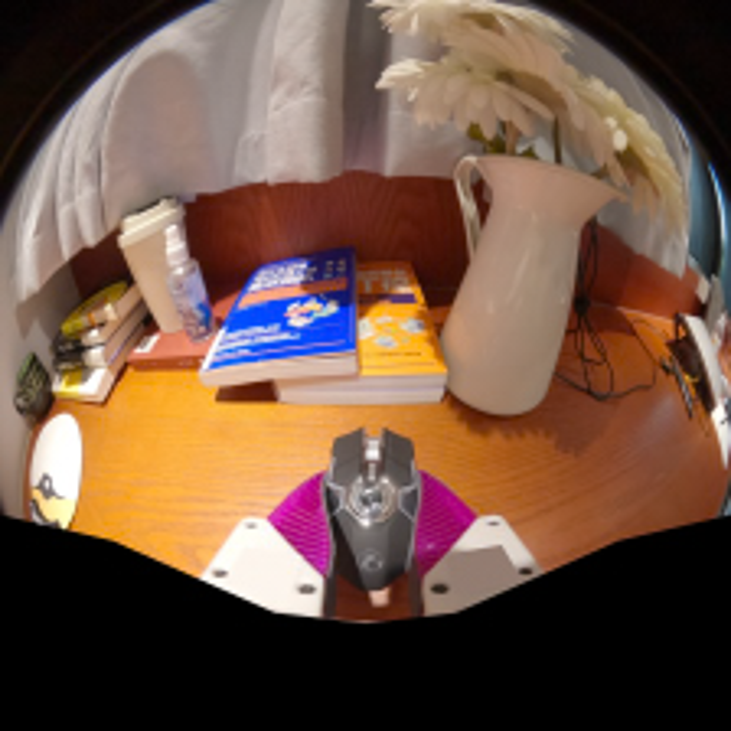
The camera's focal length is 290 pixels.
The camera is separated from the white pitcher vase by 19.9 centimeters.
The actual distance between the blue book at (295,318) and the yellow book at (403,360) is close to 10.7 centimeters.
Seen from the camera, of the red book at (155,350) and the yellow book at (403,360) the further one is the red book.
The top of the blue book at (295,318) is 6.3 centimeters above the table.
